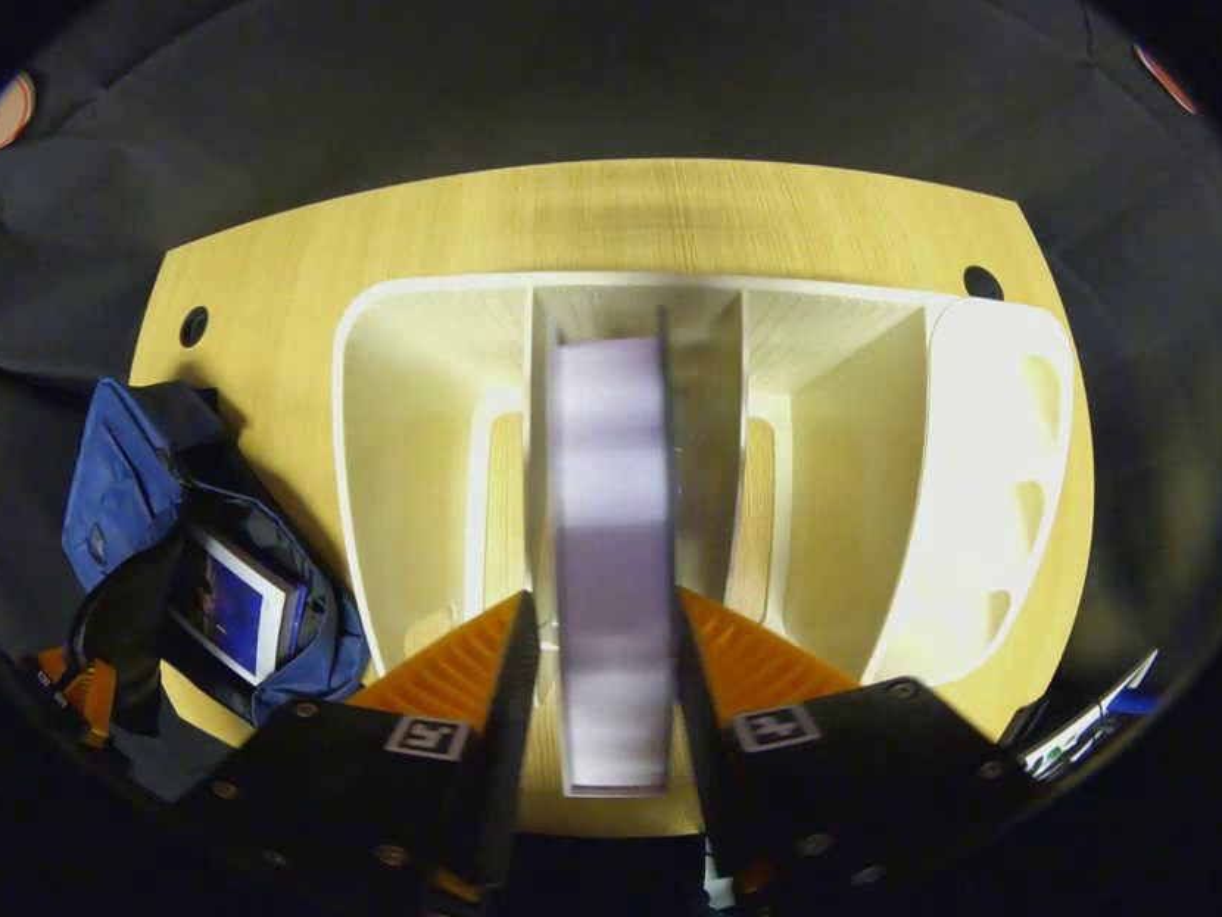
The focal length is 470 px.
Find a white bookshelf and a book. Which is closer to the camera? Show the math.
White bookshelf: at (404, 448), depth ≈ 24.3 cm
Book: at (605, 548), depth ≈ 13.8 cm
Depths: 13.8 < 24.3
Closer: book
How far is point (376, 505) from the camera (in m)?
0.210
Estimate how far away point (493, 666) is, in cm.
9.9
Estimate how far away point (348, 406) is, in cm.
19.1
